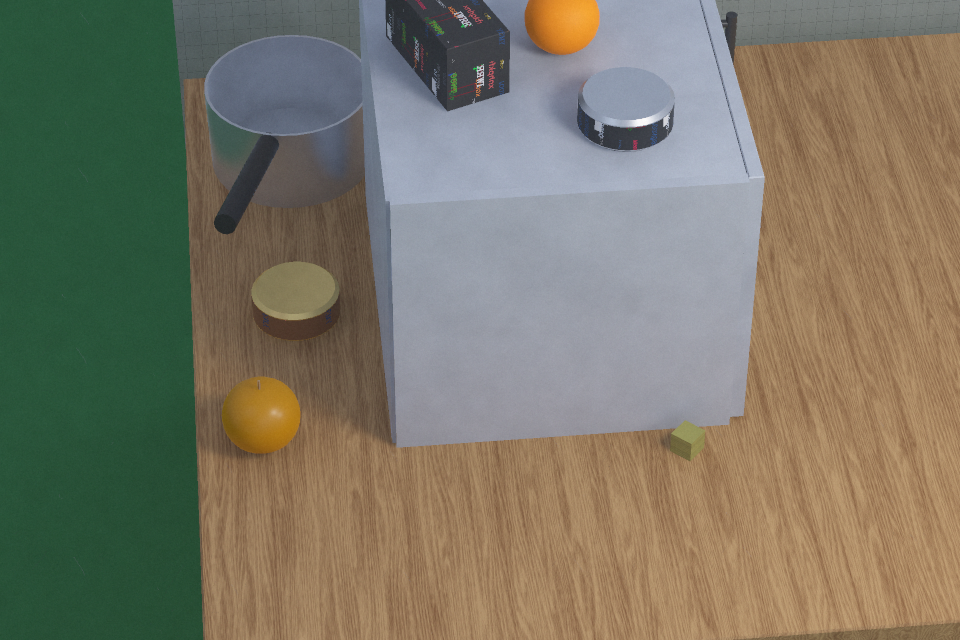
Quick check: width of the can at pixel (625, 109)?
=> 8 cm.
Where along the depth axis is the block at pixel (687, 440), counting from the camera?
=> 254 cm.
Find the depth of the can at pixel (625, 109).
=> 242 cm.
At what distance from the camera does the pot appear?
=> 294 cm.
